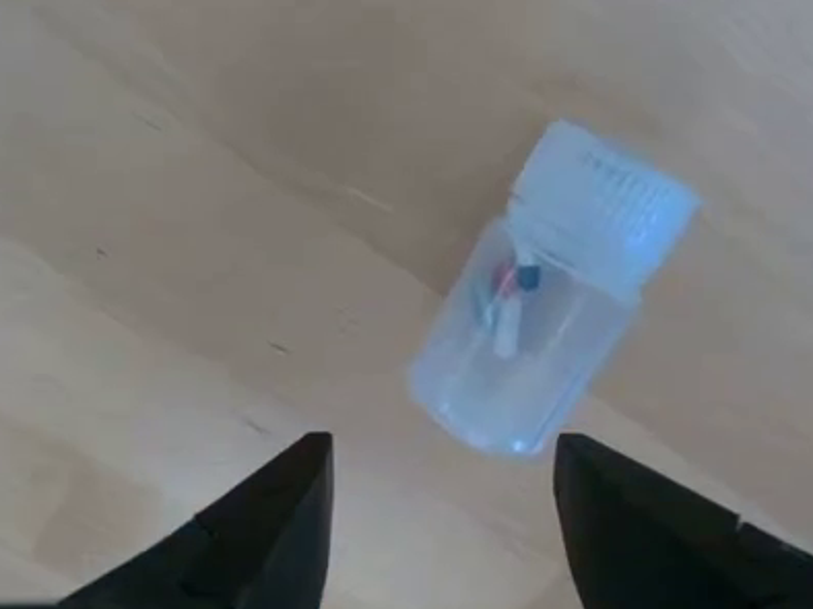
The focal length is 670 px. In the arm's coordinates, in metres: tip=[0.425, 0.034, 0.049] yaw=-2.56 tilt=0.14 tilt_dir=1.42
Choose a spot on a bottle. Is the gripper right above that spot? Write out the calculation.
Bottle: at (543, 302)
Spot straight below the gripper: (461, 319)
Offset right in the image ≈ 0.018 m
Offset up in the image ≈ 0.006 m
Image right, in the arm's axes = (cos(yaw), sin(yaw)) = (cos(-2.56), sin(-2.56)) = (-0.836, -0.549)
Image up, in the arm's axes = (-sin(yaw), cos(yaw)) = (0.549, -0.836)
Move = offset right × image right + offset up × image up = 0.018 × (-0.836, -0.549) + 0.006 × (0.549, -0.836) = (-0.012, -0.015) m
Target = tip + move = (0.425, 0.034) + (-0.012, -0.015) = (0.413, 0.019) m
Distance to move = √((-0.012)² + (-0.015)²) = 0.019 m
Lined up (within 0.02 m)? 0.019 < 0.02, so yes
